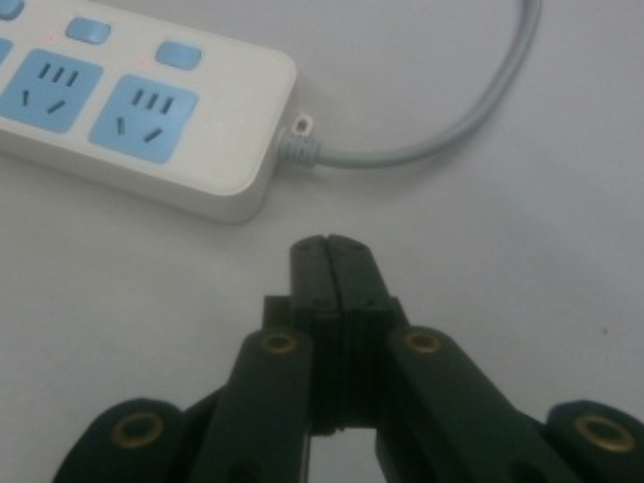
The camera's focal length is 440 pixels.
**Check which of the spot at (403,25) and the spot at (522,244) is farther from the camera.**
the spot at (403,25)

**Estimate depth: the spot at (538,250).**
19.2 centimeters

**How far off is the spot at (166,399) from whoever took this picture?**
16.0 centimeters

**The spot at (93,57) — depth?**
17.3 centimeters

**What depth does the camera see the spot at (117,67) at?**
17.2 centimeters

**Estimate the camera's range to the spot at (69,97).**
16.5 centimeters

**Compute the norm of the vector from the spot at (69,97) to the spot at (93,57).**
2.1 centimeters

